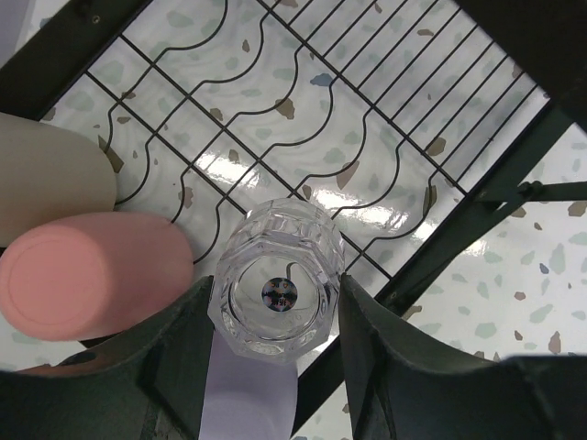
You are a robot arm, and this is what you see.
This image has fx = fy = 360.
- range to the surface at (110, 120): 282 millimetres
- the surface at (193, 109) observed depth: 287 millimetres
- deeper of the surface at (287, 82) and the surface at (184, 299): The surface at (287, 82)
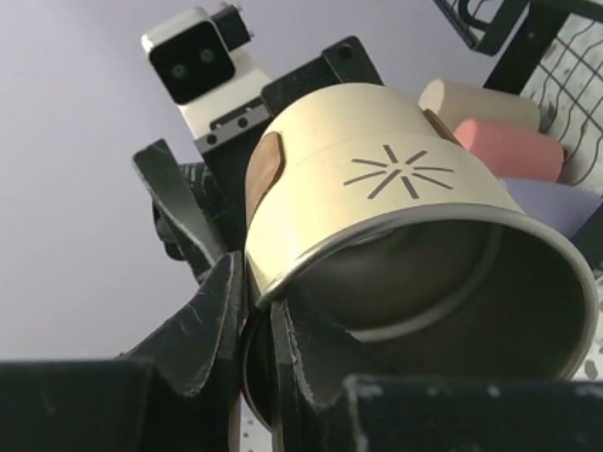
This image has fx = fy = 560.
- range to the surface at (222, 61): 316 millimetres
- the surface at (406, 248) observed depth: 167 millimetres
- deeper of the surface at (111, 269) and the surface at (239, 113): The surface at (111, 269)
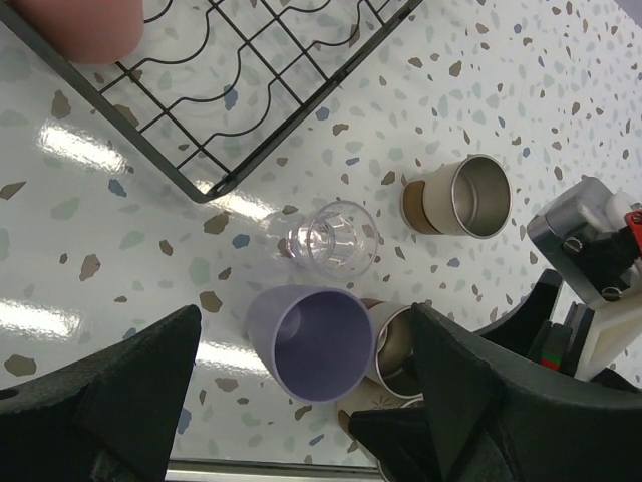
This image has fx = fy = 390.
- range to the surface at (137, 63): 300 millimetres
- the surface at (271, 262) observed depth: 354 millimetres
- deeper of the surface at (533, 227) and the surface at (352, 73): The surface at (352, 73)
